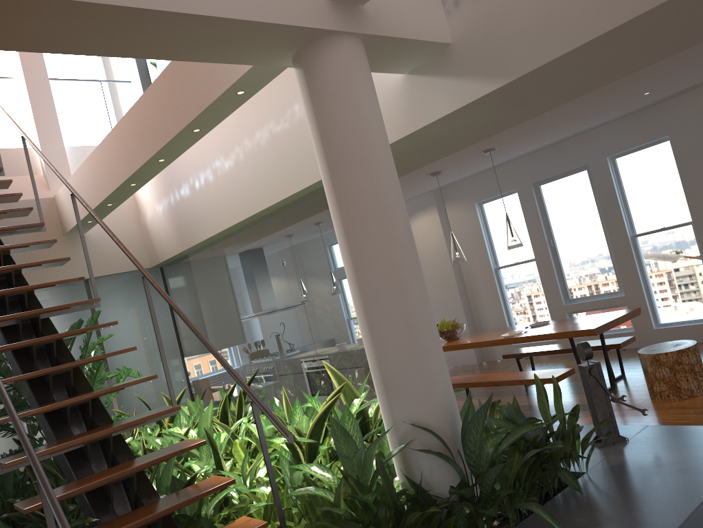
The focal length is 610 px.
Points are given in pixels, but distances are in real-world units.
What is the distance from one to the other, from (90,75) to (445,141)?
5772 millimetres

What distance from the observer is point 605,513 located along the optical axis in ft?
8.22

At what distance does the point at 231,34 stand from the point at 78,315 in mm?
4334

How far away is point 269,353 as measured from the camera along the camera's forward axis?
5.06 meters

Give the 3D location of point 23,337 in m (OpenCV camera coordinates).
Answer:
(-1.87, 0.42, 3.48)

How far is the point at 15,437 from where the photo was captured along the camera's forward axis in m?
5.32

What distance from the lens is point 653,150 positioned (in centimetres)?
703

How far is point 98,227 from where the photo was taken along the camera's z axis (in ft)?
19.8

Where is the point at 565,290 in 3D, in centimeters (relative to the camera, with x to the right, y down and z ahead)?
(285, 35, 810)

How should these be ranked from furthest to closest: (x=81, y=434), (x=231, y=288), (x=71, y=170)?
(x=71, y=170) > (x=231, y=288) > (x=81, y=434)

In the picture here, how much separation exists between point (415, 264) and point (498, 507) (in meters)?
1.23

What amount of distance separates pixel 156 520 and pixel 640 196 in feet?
21.8

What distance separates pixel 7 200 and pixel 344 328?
2738mm

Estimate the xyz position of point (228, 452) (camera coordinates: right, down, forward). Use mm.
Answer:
(-842, 1294, 4181)

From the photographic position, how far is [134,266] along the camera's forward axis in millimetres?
6170

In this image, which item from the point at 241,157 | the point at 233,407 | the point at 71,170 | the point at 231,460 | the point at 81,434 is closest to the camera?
the point at 81,434

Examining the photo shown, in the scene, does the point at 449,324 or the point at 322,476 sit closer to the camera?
the point at 322,476

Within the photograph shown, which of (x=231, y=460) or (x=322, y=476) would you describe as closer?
(x=322, y=476)

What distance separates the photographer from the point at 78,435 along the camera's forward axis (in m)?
2.78

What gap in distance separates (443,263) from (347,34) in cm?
702

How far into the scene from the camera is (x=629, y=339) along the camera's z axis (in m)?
6.06

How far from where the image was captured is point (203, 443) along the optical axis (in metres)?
2.79

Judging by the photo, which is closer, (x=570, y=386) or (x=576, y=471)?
(x=576, y=471)
